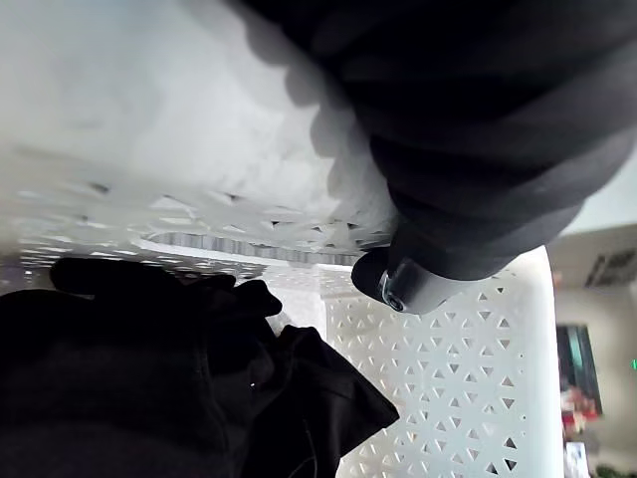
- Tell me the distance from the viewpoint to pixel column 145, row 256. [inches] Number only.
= 4.5
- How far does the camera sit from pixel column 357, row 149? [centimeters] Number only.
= 6.4
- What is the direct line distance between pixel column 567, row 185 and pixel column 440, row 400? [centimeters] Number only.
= 18.0
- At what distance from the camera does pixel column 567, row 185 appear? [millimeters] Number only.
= 53
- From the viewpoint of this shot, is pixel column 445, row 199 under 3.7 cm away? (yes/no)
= no
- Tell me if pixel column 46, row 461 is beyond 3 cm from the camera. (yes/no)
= yes
